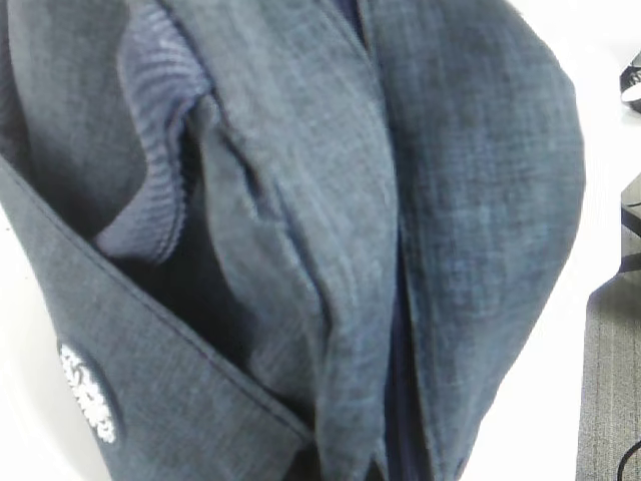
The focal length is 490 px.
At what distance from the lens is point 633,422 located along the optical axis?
1.07m

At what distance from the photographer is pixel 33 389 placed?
0.760 ft

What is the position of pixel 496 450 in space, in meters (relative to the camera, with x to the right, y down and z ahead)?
(0.095, 0.123, 0.270)

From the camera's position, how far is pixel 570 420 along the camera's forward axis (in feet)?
0.95

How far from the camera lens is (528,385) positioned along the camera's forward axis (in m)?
0.30

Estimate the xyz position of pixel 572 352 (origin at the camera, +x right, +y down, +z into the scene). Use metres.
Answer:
(0.159, 0.081, 0.315)

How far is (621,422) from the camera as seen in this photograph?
3.481 feet

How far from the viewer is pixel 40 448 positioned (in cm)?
21.8

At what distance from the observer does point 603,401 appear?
3.539 ft

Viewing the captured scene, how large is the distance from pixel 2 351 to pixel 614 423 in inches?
46.64

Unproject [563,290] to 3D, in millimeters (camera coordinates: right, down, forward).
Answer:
(168, 46, 344)

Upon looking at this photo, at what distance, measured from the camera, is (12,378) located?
23.3 cm

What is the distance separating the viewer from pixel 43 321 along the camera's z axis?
249mm
